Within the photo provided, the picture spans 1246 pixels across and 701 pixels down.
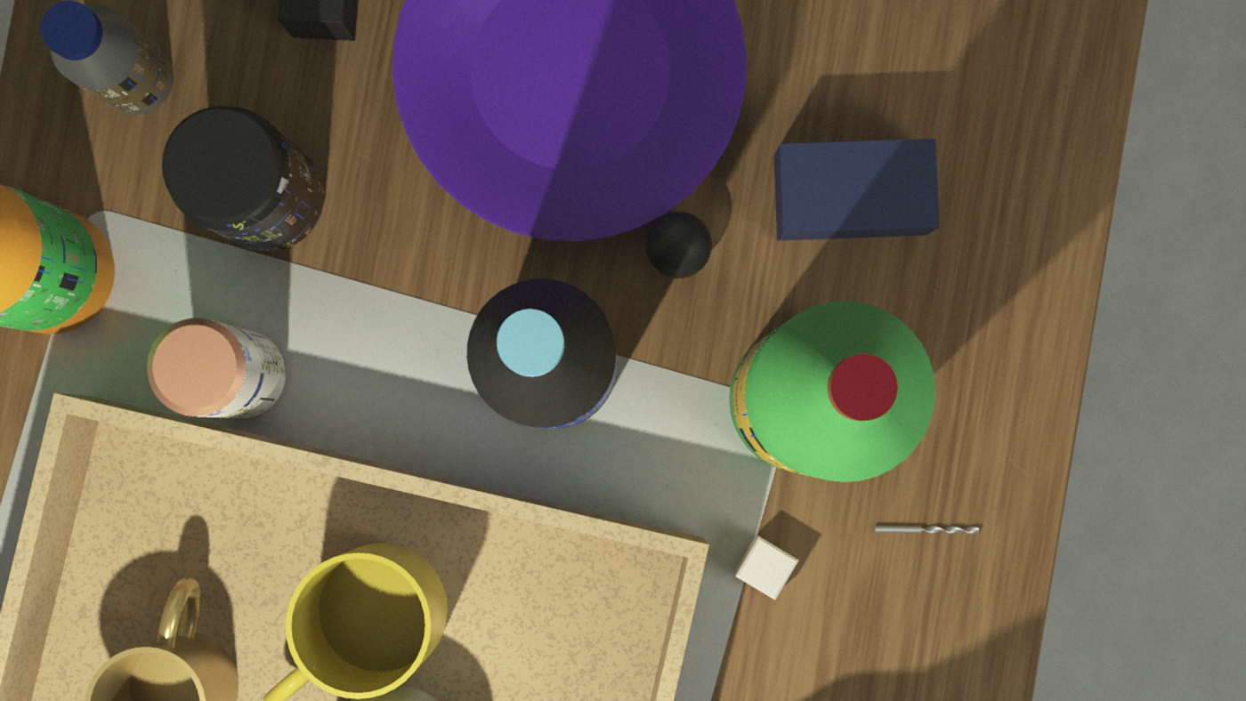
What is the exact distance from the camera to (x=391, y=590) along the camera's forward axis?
3.869ft

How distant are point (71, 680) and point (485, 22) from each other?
0.467 metres

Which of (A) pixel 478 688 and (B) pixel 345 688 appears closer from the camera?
(B) pixel 345 688

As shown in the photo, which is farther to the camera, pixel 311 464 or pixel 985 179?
pixel 985 179

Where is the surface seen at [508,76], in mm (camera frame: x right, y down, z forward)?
(-69, -166, 1196)

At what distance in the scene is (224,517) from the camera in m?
1.185

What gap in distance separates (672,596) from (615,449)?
94 millimetres

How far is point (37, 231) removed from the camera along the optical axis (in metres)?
1.041

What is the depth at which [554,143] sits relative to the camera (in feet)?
3.918

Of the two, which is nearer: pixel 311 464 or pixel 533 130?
pixel 311 464

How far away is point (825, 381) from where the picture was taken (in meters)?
0.901

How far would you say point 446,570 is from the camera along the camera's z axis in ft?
3.883

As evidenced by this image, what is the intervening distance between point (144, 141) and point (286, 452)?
226 mm

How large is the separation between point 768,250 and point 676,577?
205 millimetres

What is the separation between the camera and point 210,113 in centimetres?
105.1

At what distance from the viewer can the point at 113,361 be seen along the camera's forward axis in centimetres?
119.2

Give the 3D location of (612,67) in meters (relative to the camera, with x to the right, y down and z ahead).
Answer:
(-0.006, -0.172, 1.196)
